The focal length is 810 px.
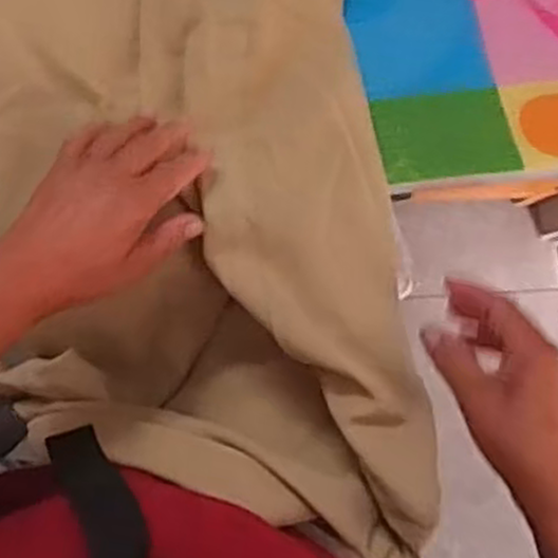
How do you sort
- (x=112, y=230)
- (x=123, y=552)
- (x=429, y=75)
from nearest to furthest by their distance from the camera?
1. (x=123, y=552)
2. (x=112, y=230)
3. (x=429, y=75)

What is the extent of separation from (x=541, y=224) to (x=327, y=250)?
70.8cm

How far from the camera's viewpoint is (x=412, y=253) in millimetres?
1144

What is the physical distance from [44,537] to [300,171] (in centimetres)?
27.6

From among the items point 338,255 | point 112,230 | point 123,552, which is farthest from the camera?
point 338,255

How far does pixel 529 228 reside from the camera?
1.172 m

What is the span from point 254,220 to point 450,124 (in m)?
0.175

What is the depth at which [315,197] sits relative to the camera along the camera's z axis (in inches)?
21.89

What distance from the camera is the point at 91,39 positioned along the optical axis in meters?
0.556

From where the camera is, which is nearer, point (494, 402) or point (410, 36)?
point (494, 402)

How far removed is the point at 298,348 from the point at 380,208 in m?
0.115

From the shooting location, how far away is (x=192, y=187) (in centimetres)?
54.2

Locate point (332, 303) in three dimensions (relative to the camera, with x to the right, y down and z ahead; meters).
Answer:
(0.033, 0.014, 0.542)

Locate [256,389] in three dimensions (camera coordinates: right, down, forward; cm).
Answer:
(-1.8, 7.5, 59.7)

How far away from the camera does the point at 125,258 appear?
1.599 feet

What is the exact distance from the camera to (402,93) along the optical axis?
61.6cm

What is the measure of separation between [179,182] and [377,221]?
0.469 ft

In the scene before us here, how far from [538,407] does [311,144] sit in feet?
0.699

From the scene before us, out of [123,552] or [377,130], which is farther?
[377,130]

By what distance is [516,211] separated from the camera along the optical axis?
1.169 m

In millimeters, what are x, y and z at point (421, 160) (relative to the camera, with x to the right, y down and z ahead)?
(102, -88, 598)

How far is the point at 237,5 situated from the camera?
1.862 feet

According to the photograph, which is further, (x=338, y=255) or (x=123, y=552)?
(x=338, y=255)
